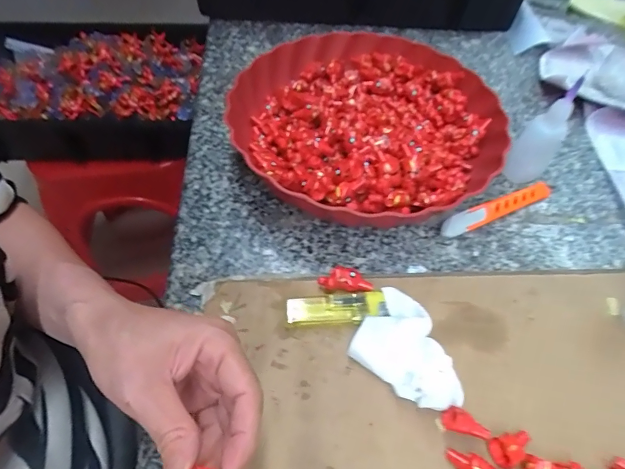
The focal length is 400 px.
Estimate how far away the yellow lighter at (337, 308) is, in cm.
28.8
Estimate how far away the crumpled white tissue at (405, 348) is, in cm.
26.8
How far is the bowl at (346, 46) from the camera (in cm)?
37.8
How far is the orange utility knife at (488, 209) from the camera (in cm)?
35.6
